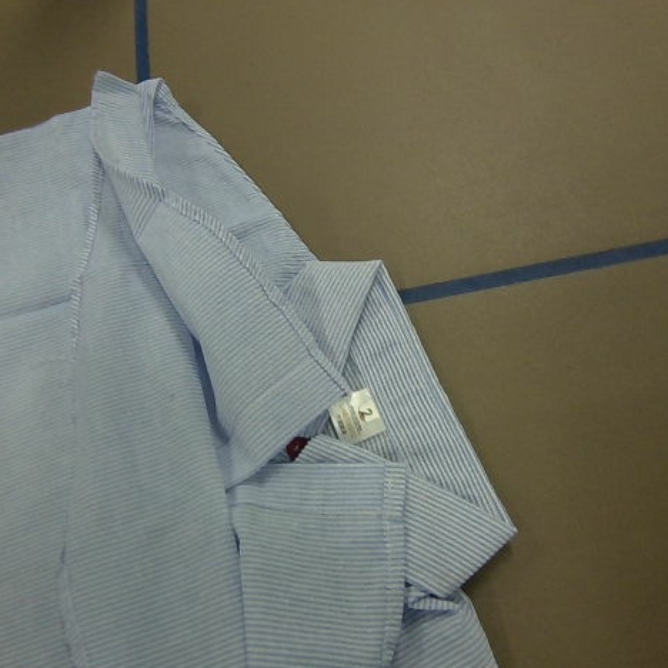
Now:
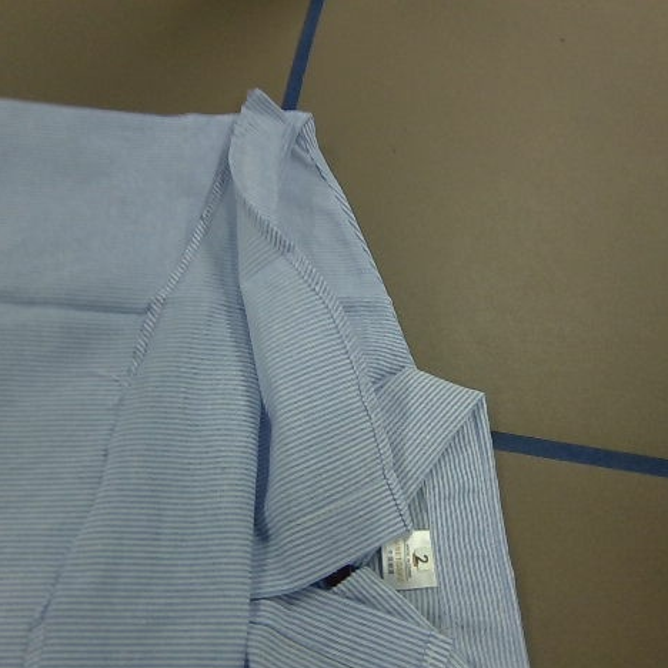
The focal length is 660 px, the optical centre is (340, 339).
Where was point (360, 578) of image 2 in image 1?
[317, 444]
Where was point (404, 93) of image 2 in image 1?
[241, 28]
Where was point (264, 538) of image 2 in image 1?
[226, 440]
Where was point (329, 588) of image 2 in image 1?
[292, 460]
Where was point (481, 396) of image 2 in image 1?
[379, 263]
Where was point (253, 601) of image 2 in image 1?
[229, 490]
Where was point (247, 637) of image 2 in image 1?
[230, 516]
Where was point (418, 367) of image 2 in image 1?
[319, 259]
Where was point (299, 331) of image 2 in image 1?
[194, 260]
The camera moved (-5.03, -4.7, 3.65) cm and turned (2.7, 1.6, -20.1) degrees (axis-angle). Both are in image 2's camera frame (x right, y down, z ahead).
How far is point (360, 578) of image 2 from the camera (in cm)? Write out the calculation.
Same point in image 1: (317, 444)
Lens distortion: small
Without the rotation = (317, 444) rotated by (-2.7, -1.6, 20.1) degrees = (258, 458)
Disparity in y = 458 − 578 = -120 px
Pixels from centre = 458 − 339 = 119 px
Depth = (focal length × move down − pixels from centre × move ahead) ÷ disparity = (660 × (-4.7) − 119 × 3.65) ÷ (-120) = (-3102 − 434.35) ÷ (-120) = -3536.35 ÷ (-120) = 29.5 cm
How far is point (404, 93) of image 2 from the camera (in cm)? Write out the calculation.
Same point in image 1: (241, 28)
Lens distortion: small
Without the rotation = (241, 28) rotated by (-2.7, -1.6, 20.1) degrees = (330, 46)
Disparity in x = 330 − 404 = -74 px
Pixels from centre = 330 − 340 = -10 px
Depth = (focal length × move right − pixels from centre × move ahead) ÷ disparity = (660 × (-5.03) − (-10) × 3.65) ÷ (-74) = (-3319.8 − (-36.5)) ÷ (-74) = -3283.3 ÷ (-74) = 44.4 cm
